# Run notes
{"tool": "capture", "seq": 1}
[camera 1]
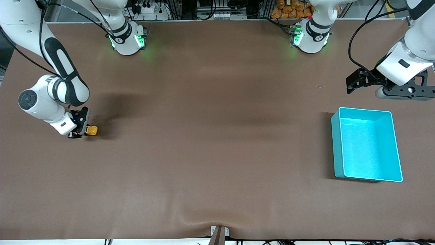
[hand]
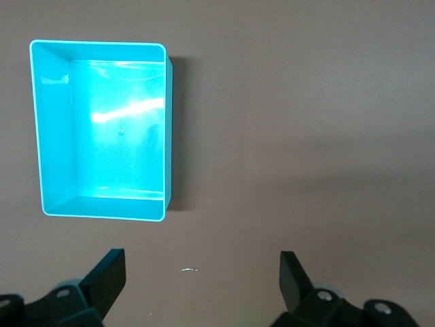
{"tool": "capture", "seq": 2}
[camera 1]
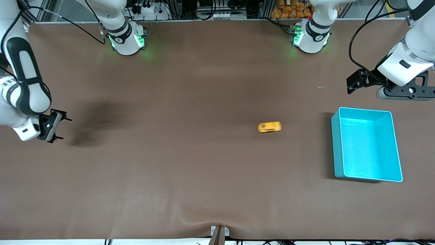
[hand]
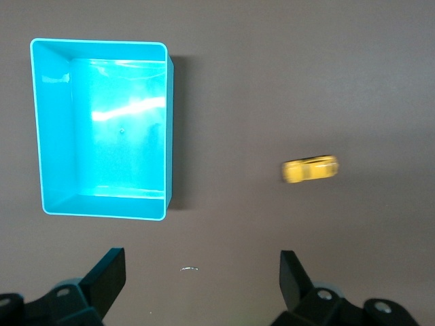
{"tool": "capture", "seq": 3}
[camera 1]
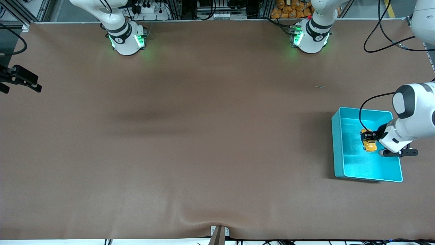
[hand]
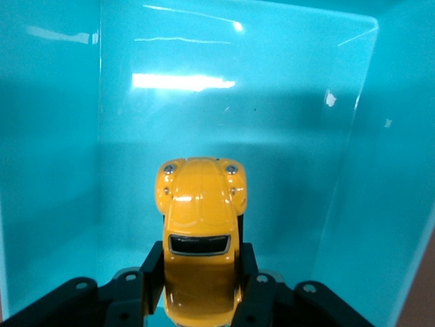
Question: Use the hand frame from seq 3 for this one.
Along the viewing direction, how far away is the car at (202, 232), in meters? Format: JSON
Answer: {"answer_m": 0.128}

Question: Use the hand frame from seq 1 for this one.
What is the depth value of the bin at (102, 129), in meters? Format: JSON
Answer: {"answer_m": 0.579}

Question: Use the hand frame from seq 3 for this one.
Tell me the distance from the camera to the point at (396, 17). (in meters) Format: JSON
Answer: {"answer_m": 0.183}

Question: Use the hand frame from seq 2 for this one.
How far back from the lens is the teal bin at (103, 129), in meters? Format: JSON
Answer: {"answer_m": 0.578}

